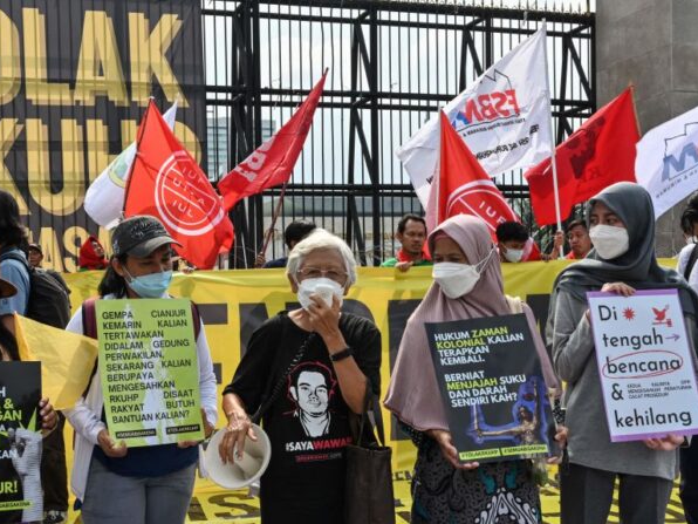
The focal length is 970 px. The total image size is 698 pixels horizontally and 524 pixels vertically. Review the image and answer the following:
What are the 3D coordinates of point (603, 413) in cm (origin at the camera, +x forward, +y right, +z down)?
(351, 92, 55)

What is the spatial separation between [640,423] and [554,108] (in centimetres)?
1264

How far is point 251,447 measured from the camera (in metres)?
3.10

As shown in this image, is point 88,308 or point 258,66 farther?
point 258,66

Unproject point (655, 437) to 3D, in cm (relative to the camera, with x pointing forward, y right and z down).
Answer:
(342, 108, 62)

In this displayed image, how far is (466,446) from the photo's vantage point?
10.0 ft

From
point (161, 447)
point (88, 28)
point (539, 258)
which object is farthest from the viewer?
point (88, 28)

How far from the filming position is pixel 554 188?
8.38m

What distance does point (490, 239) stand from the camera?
3272 mm

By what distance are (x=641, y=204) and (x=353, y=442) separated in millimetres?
1351

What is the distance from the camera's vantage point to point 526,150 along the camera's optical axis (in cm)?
870

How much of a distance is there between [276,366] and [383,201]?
423 inches

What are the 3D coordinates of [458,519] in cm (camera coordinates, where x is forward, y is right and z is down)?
(313, 35, 83)

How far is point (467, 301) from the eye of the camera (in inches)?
130

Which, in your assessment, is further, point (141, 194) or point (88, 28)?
point (88, 28)

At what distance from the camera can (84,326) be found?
328 centimetres

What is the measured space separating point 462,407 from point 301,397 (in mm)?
523

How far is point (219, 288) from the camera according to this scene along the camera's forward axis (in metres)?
6.60

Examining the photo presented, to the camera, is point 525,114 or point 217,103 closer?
point 525,114

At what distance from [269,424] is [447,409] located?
591mm

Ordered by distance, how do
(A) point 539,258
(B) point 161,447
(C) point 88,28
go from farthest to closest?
(C) point 88,28, (A) point 539,258, (B) point 161,447

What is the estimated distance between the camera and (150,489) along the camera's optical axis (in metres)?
3.30

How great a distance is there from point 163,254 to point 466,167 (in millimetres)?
4249
